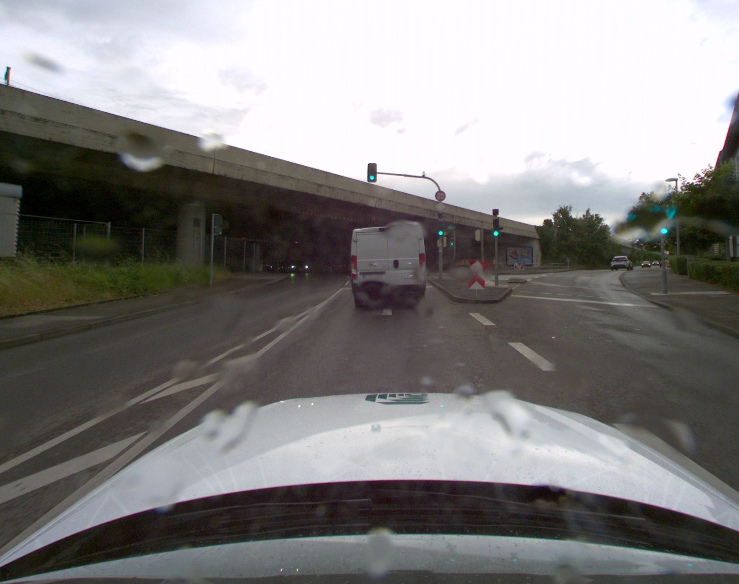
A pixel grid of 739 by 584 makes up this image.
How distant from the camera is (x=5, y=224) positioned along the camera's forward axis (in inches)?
509

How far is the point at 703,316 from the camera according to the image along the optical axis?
8483 mm

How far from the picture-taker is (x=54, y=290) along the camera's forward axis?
34.2 feet

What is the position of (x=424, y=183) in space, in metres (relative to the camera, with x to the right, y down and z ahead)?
(3.07, -5.94, 20.51)

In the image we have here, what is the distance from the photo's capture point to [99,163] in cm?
1874

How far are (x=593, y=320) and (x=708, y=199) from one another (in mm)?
14157

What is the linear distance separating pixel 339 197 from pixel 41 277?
1812 centimetres

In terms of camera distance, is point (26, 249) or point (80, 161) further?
point (80, 161)

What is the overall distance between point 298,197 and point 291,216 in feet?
11.3

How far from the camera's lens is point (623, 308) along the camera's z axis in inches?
412

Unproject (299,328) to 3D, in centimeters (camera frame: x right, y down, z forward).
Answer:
(-136, 69, 782)

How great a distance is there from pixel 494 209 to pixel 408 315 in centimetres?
978

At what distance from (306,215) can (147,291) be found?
16.8m

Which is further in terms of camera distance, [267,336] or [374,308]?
[374,308]

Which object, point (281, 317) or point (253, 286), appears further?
point (253, 286)

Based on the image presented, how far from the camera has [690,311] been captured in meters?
9.30

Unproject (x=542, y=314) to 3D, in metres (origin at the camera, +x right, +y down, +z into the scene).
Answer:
(4.17, 0.53, 9.01)

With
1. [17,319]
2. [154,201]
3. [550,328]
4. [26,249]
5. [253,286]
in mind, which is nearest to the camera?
[550,328]

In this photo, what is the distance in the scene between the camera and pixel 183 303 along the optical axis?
1173 centimetres

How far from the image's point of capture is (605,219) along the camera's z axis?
70.3 meters

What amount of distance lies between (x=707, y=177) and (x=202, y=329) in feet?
71.7

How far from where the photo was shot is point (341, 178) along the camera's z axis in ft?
87.1

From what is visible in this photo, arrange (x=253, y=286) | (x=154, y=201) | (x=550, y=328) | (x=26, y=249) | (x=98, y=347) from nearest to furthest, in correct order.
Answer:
(x=98, y=347) → (x=550, y=328) → (x=26, y=249) → (x=253, y=286) → (x=154, y=201)
